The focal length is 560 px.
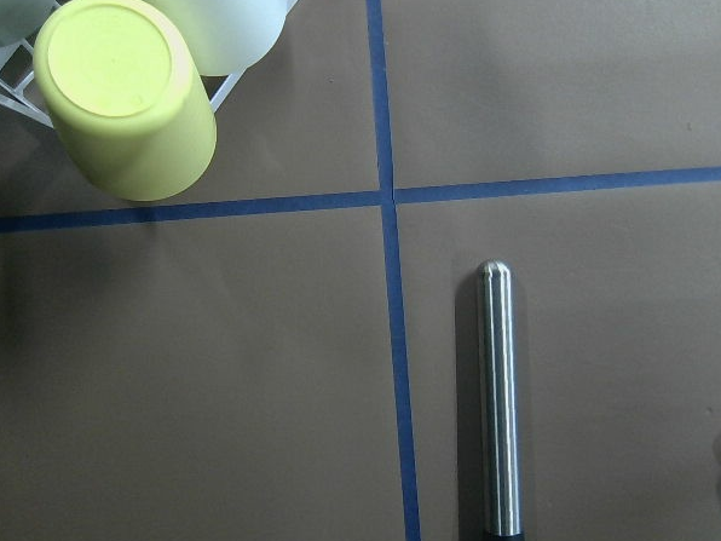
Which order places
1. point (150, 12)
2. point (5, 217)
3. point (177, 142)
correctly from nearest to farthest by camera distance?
point (150, 12) → point (177, 142) → point (5, 217)

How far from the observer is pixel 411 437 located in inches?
14.50

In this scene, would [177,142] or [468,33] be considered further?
[468,33]

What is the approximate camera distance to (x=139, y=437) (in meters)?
0.365

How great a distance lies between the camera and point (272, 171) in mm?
368

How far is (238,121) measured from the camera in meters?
0.368

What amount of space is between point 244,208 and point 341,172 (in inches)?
2.65

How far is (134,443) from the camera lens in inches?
14.35

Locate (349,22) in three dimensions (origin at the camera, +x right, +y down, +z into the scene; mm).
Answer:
(-7, -162, 370)

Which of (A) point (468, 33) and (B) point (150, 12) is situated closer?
(B) point (150, 12)

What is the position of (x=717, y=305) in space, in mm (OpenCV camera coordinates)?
(239, 23, 373)

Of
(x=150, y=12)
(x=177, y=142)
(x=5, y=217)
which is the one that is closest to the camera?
(x=150, y=12)

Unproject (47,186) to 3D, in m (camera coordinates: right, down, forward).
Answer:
(-0.202, -0.054, 0.365)

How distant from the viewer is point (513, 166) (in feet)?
1.219

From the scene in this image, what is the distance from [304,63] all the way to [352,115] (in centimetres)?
4.6

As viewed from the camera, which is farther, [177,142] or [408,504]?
[408,504]

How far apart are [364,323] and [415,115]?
0.461 feet

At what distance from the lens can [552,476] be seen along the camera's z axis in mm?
370

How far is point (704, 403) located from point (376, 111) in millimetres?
292

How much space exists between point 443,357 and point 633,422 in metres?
0.134

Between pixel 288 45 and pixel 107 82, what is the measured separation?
0.183 metres

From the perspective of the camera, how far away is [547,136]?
37.2cm

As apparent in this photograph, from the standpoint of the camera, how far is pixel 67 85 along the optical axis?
0.677 feet
